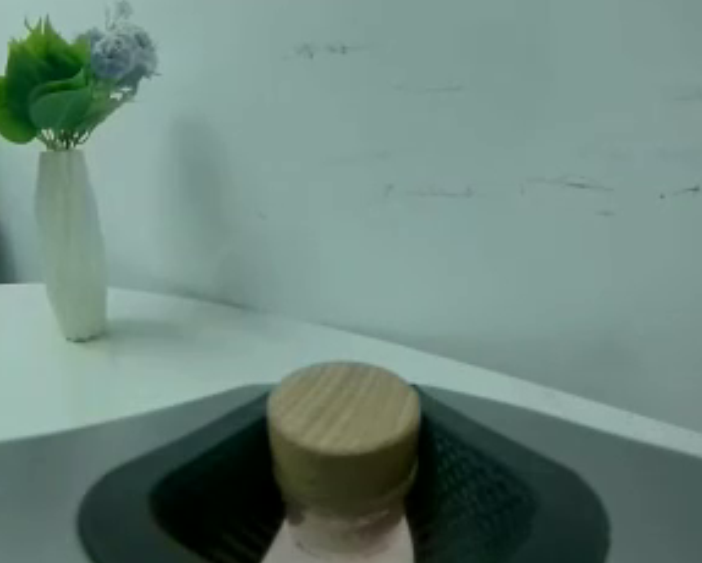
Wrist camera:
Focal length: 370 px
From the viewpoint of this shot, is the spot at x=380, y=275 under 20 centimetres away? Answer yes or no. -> No.
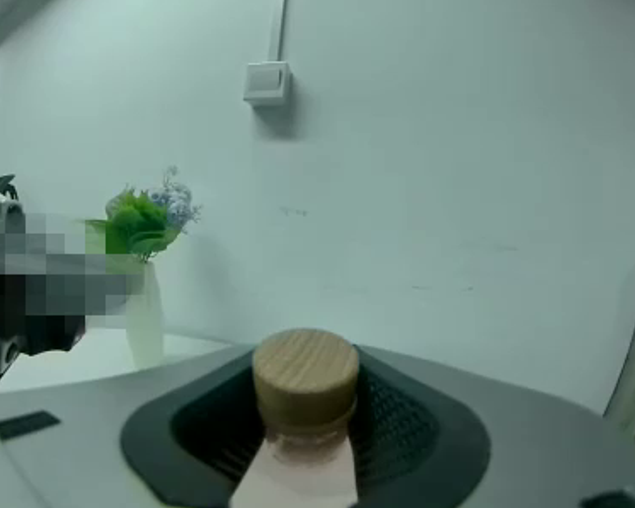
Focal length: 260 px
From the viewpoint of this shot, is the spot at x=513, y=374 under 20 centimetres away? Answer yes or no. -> No.
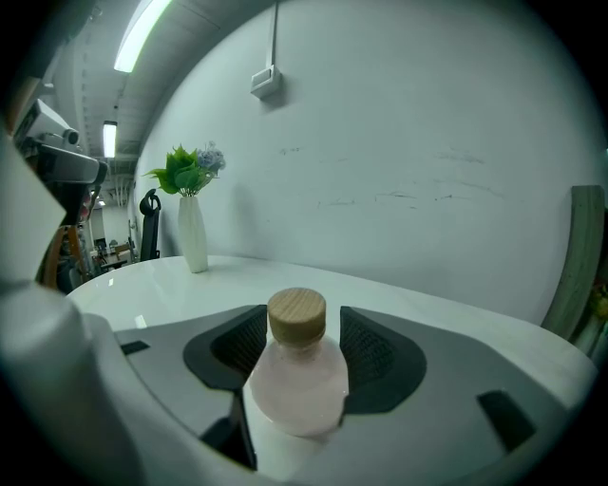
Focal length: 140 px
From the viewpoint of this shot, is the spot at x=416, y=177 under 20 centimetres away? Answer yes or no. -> No.
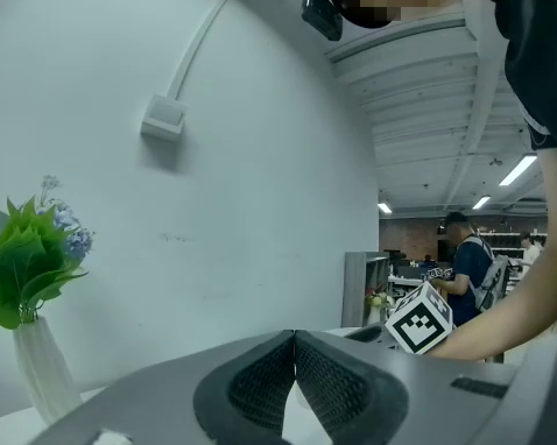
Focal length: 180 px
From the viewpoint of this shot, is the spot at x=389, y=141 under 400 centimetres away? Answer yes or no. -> Yes.
